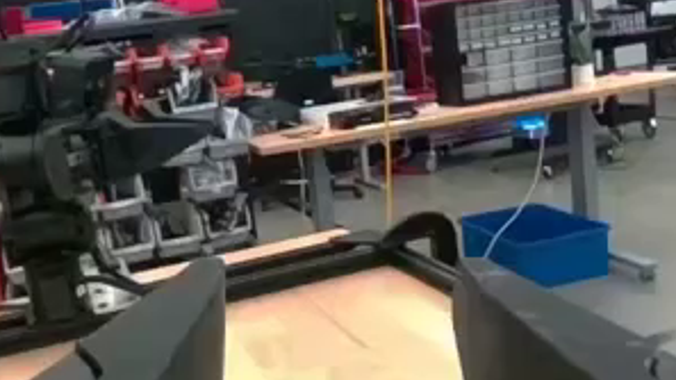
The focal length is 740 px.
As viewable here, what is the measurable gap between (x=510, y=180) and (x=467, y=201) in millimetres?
483

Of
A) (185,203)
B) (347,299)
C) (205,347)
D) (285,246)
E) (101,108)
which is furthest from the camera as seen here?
(185,203)

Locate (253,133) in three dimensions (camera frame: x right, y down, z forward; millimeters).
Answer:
(-287, -190, 2441)

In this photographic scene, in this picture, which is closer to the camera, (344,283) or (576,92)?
(344,283)

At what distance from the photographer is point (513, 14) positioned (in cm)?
269.1

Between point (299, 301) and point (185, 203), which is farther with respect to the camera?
point (185, 203)

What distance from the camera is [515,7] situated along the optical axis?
2691 mm

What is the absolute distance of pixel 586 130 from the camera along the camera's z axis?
9.818 ft

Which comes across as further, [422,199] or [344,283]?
[422,199]

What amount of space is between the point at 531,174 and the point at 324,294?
12.844ft

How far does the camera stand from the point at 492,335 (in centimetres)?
9.4

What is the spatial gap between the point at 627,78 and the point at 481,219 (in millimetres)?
813

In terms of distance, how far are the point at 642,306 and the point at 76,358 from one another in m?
2.846

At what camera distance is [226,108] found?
7.395 ft

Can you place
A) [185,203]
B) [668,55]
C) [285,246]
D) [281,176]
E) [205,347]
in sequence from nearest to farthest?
1. [205,347]
2. [285,246]
3. [185,203]
4. [281,176]
5. [668,55]

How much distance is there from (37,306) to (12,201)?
118mm

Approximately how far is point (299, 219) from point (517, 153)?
184.0 centimetres

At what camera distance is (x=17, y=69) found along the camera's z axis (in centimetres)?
62.5

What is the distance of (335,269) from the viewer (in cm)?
82.5

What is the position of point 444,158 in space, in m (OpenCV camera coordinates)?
(0.689, -0.214, 4.949)

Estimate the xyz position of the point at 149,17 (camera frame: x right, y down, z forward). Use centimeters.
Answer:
(-57.3, -52.2, 216.0)

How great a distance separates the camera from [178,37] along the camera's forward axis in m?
2.226

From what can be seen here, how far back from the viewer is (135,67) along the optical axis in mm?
2166
